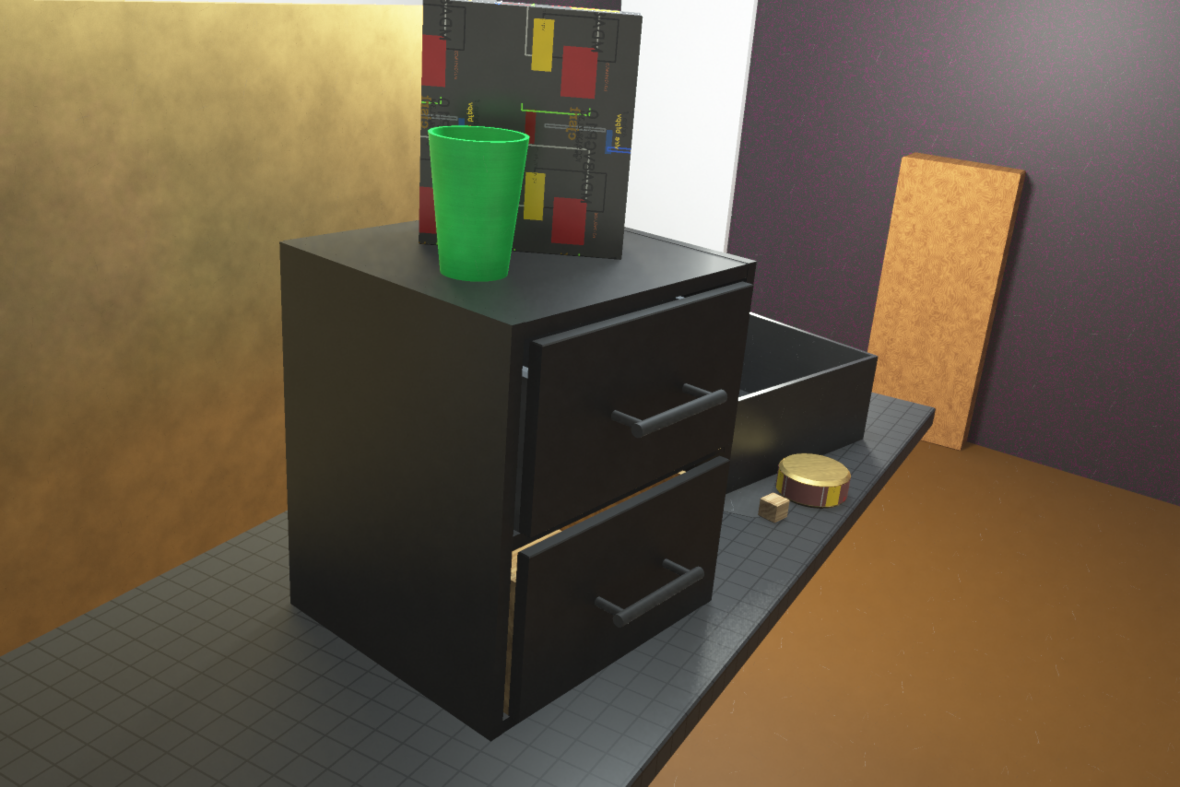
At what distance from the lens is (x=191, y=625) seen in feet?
3.165

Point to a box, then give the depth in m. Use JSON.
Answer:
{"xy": [546, 99], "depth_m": 0.866}

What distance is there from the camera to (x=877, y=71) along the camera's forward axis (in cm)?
345.1

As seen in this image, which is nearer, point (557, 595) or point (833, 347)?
point (557, 595)

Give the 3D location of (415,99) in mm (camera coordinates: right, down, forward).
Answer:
(-253, -425, 1577)

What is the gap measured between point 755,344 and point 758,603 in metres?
0.580

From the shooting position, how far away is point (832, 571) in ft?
8.931

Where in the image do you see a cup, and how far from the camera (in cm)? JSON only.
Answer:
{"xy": [476, 198], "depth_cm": 78.9}

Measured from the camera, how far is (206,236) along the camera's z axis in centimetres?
130.3

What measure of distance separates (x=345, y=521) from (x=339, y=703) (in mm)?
148

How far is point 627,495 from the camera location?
0.897 metres

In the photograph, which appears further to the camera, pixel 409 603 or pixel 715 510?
pixel 715 510

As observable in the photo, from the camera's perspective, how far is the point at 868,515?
9.932ft

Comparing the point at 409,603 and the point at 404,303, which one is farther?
the point at 409,603

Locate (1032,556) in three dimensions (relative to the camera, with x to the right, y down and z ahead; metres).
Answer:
(1.171, 0.430, 2.878)

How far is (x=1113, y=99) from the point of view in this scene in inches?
120.90

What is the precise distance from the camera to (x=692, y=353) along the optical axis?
2.907 feet

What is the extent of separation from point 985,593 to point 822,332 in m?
1.329

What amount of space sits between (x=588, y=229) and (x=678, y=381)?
0.147 meters
